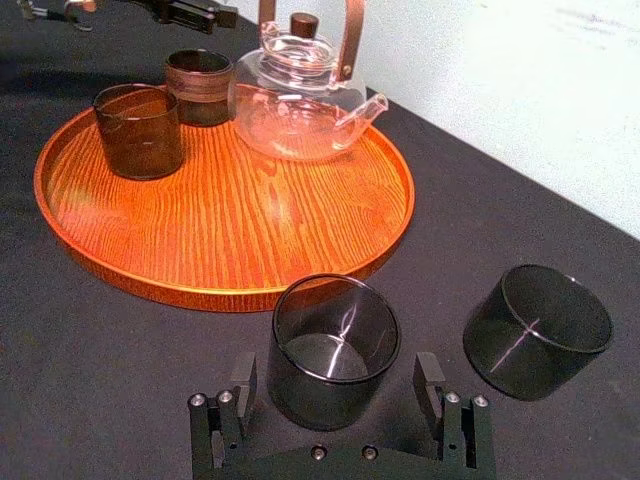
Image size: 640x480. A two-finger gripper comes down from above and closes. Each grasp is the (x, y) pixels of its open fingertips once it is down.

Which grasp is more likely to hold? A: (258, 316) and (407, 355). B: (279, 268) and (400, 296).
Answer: A

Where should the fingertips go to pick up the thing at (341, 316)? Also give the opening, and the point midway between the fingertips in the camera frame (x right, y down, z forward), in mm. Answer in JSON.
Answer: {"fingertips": [[254, 322], [407, 372]], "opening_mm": 88, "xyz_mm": [4, 56, 216]}

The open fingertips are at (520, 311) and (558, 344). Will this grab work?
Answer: No

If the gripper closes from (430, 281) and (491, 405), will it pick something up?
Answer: No

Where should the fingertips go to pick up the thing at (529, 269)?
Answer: [[475, 286], [598, 382]]

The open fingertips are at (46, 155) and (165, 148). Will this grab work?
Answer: No

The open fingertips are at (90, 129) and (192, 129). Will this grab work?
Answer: Yes

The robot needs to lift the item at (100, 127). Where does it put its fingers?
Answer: [[85, 137], [192, 130]]

